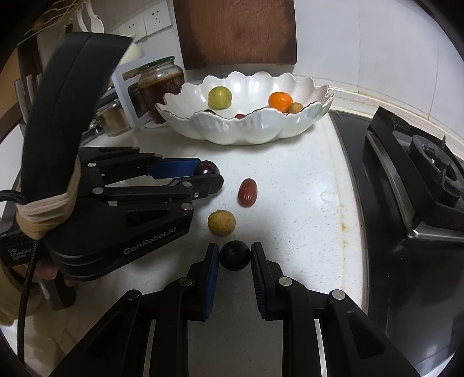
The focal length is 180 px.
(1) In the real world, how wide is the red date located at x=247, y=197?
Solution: ~0.018 metres
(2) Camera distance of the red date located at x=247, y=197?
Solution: ~0.161 metres
